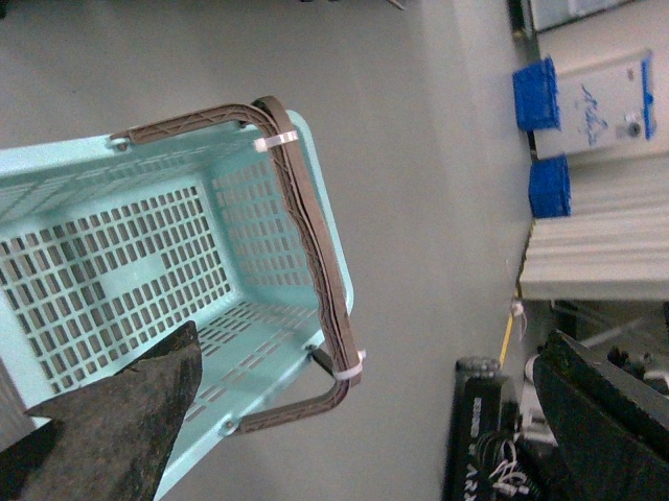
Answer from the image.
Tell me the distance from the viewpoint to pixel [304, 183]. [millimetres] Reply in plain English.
Pixel [304, 183] lies at roughly 343 millimetres from the camera.
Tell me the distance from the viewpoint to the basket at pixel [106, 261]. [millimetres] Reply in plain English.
The basket at pixel [106, 261] lies at roughly 509 millimetres from the camera.
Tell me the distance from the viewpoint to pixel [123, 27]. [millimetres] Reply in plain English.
Pixel [123, 27] lies at roughly 539 millimetres from the camera.
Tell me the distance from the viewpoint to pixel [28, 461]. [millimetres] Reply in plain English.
Pixel [28, 461] lies at roughly 69 millimetres from the camera.
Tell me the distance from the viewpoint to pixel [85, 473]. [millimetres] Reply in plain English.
Pixel [85, 473] lies at roughly 74 millimetres from the camera.
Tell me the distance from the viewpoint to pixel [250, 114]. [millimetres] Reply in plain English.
Pixel [250, 114] lies at roughly 326 millimetres from the camera.
